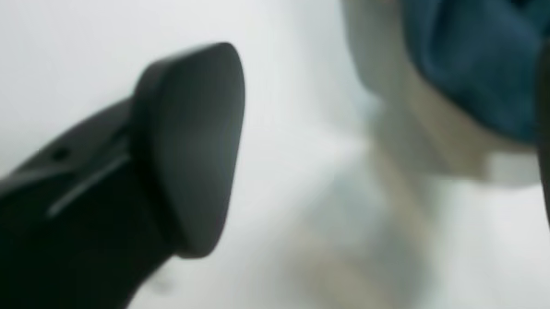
I need to know: is the spot at pixel (x=34, y=83) over 20 centimetres from the camera? Yes or no? Answer: No.
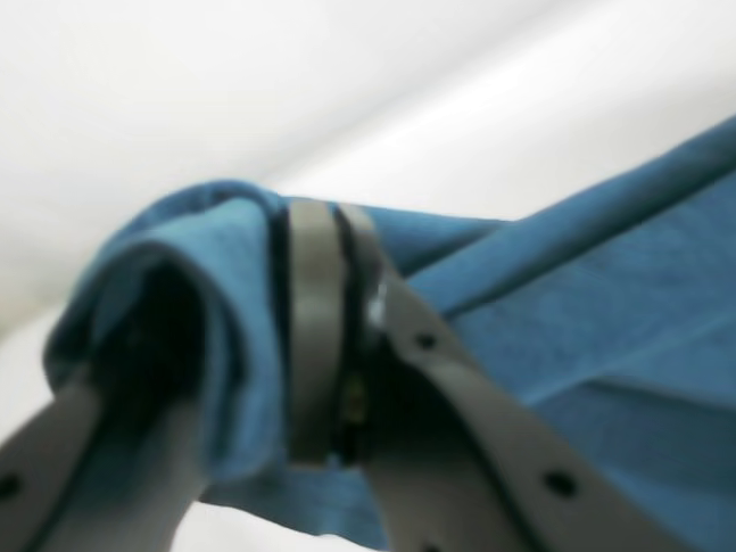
I need to know: is the spot at pixel (x=322, y=348) over 5.7 centimetres from the camera? Yes or no? Answer: Yes.
